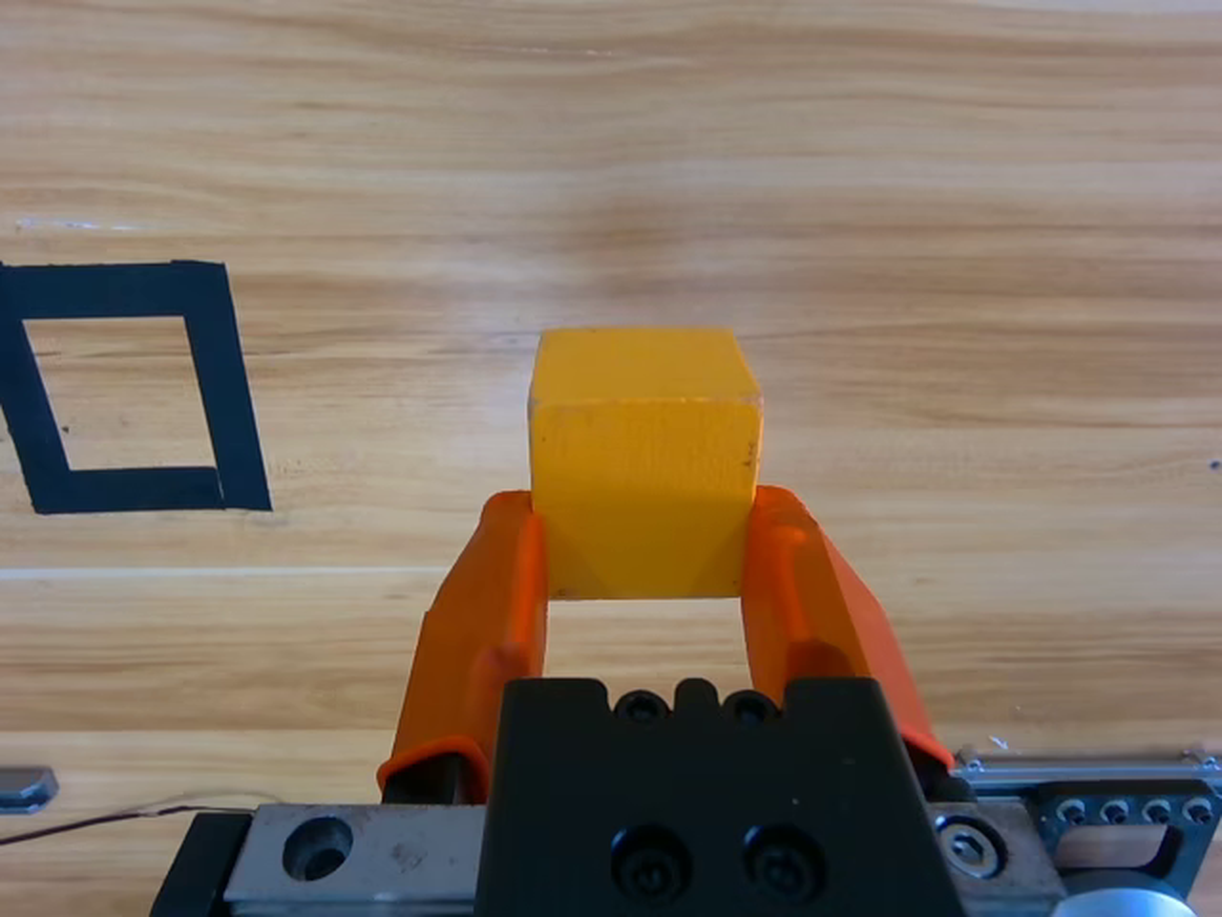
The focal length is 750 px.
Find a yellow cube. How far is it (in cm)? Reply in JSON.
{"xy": [642, 411], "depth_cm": 12.5}
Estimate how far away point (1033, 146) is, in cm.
25.9
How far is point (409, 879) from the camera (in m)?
0.072
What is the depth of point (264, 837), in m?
0.075
